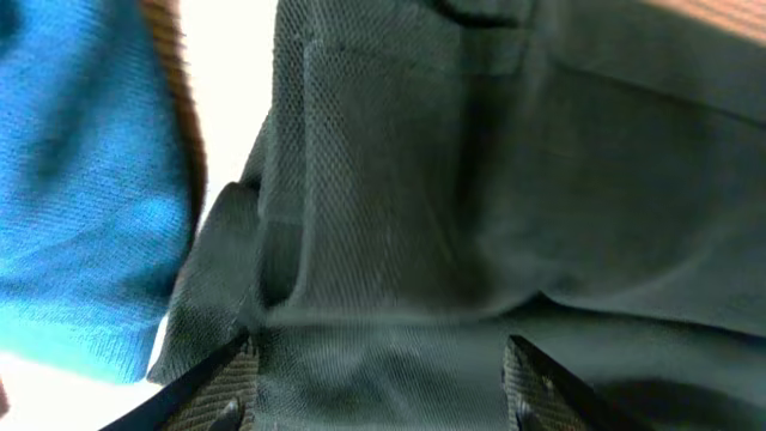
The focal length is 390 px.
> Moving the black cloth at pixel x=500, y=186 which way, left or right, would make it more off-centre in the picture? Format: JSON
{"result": "right"}
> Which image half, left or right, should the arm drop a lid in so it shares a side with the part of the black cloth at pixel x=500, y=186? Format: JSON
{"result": "right"}
